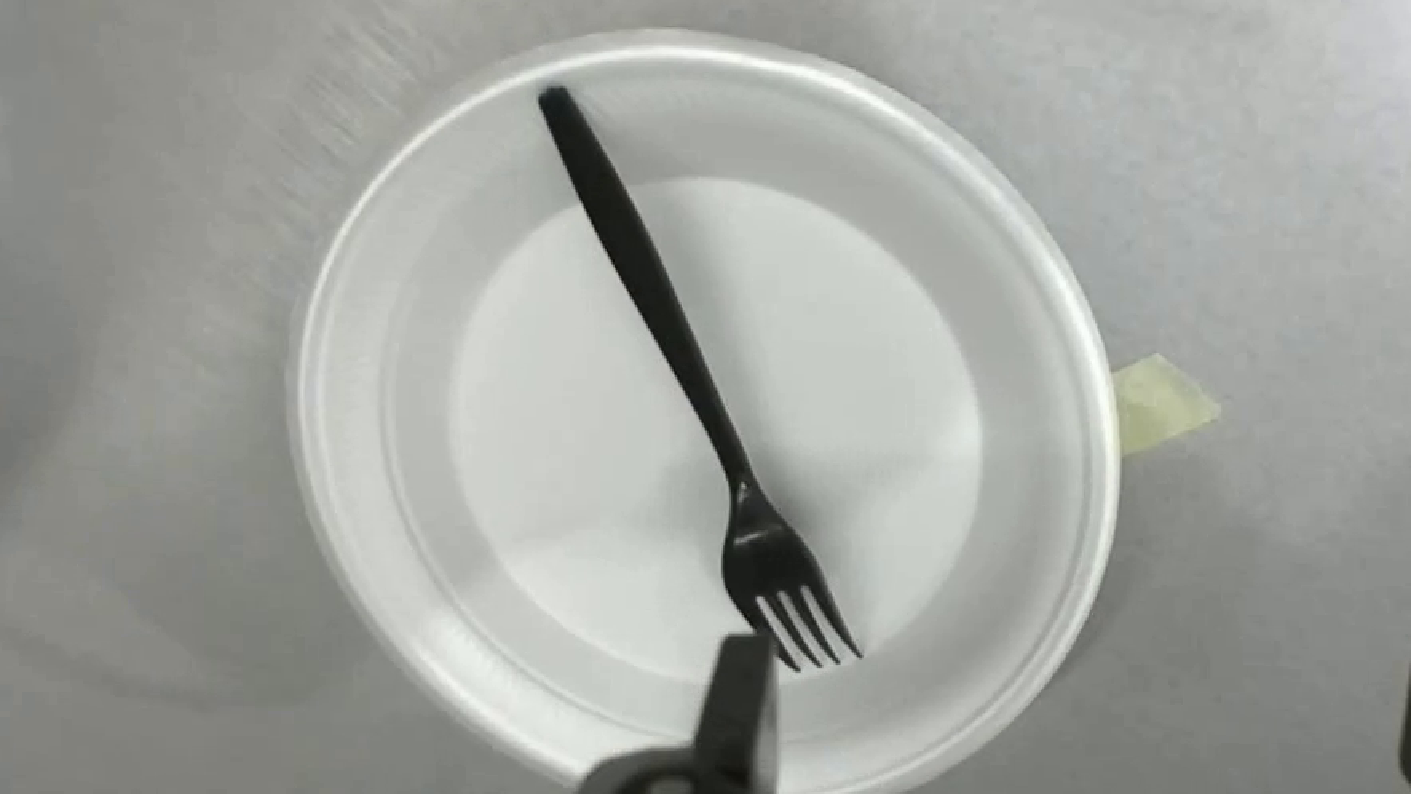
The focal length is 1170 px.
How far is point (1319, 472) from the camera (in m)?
0.322
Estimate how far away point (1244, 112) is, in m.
0.288
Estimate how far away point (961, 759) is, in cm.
33.6
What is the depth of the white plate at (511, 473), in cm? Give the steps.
Actual size ≈ 21.9 cm
Opposite edges: (295, 357), (1116, 477)
Size in the image = sqrt((1116 - 295)^2 + (477 - 357)^2) = 830 px
Depth = focal length * actual size / size in the image = 1170 * 21.9 / 830 = 30.9 cm
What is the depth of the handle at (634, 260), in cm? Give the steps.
Actual size ≈ 11.2 cm
Opposite edges: (549, 88), (747, 485)
Size in the image = sqrt((747 - 549)^2 + (485 - 88)^2) = 444 px
Depth = focal length * actual size / size in the image = 1170 * 11.2 / 444 = 29.5 cm
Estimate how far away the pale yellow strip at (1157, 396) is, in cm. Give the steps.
Actual size ≈ 2.3 cm
Opposite edges: (1142, 360), (1174, 437)
Size in the image = sqrt((1174 - 1142)^2 + (437 - 360)^2) = 83 px
Depth = focal length * actual size / size in the image = 1170 * 2.3 / 83 = 32.4 cm
